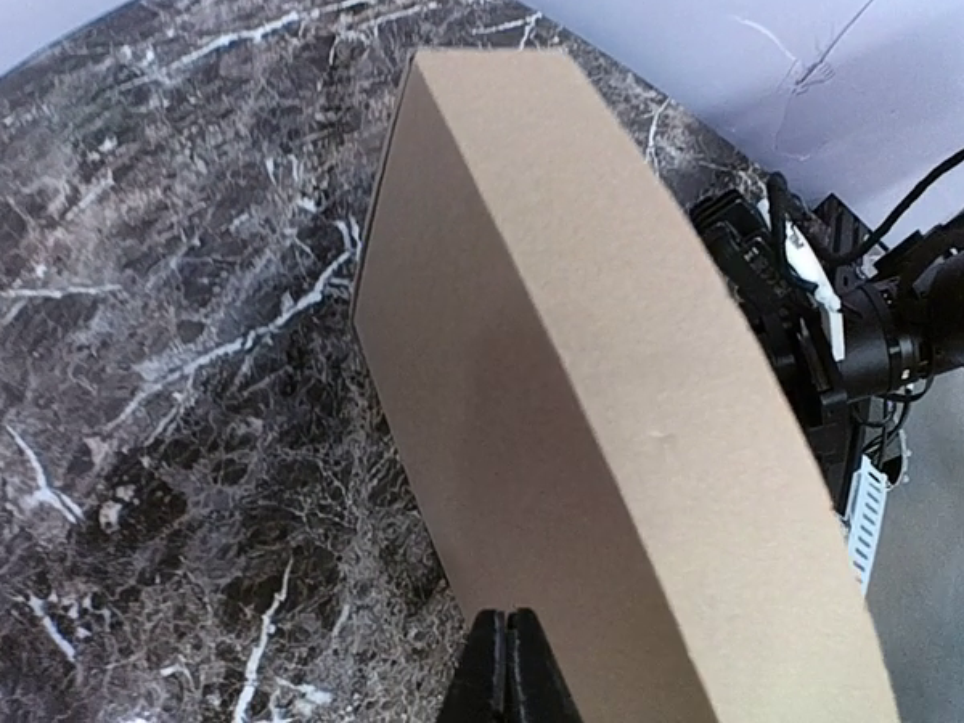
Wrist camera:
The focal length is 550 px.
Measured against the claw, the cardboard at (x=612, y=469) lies right.
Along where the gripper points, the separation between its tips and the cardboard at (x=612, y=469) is 32 mm.
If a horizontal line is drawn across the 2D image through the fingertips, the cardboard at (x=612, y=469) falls above it.
